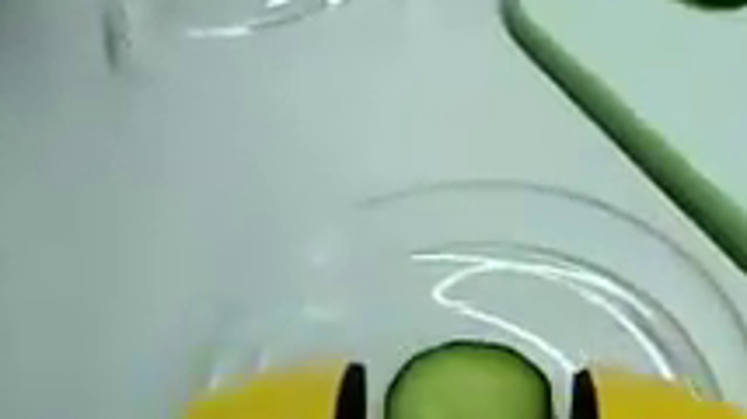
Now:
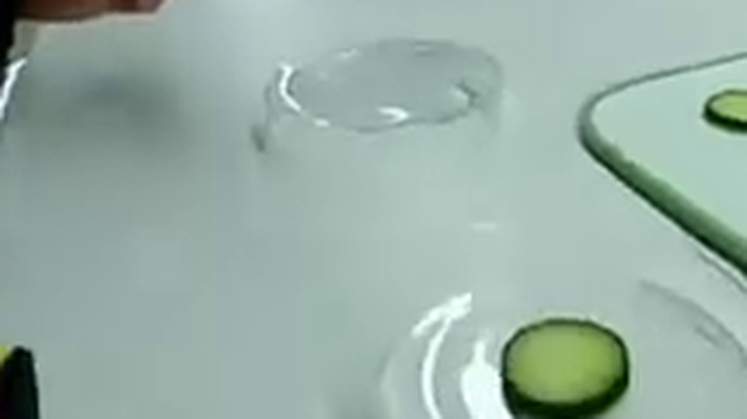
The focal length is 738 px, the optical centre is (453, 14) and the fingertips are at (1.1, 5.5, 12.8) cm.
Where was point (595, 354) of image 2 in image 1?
[509, 410]
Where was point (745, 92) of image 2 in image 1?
out of view
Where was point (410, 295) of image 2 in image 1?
[269, 249]
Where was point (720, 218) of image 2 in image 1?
[683, 152]
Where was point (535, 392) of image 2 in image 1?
out of view
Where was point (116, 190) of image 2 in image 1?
out of view
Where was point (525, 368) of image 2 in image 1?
out of view
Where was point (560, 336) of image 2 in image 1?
[465, 376]
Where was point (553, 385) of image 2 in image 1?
out of view
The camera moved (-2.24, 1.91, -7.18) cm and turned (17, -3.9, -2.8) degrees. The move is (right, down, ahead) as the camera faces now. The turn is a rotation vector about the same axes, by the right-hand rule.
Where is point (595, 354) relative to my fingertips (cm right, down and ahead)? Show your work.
Same point in image 1: (509, 410)
Lens distortion: large, but it mostly cancels out here
Without the rotation = (509, 410) rotated by (-17, 3.9, 2.8) degrees = (550, 767)
Parallax in y = 767 - 354 = 413 px
Pixels from centre = 767 - 14 = 753 px
Depth = (focal length * move down - pixels from centre * move ahead) / parallax = (738 * 1.91 - 753 * (-7.18)) / 413 = (1409.58 - (-5406.54)) / 413 = 6816.12 / 413 = 16.5 cm
Right of the camera ~ 3.5 cm
Down from the camera ~ 8.3 cm
Offset = (right, down, depth) - fingertips = (3.5, 8.3, 16.5) - (1.1, 5.5, 12.8) = (2.4, 2.8, 3.7) cm
Is that point where the fingertips would close? no
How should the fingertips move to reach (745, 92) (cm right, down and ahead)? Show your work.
Same point in image 1: out of view, so can't triangulate
Depth ~ 30.5 cm
Right of the camera ~ 12.8 cm
Down from the camera ~ 3.4 cm
Offset = (right, down, depth) - fingertips = (12.8, 3.4, 30.5) - (1.1, 5.5, 12.8) = (11.7, -2.1, 17.7) cm
Is that point where the fingertips would close? no
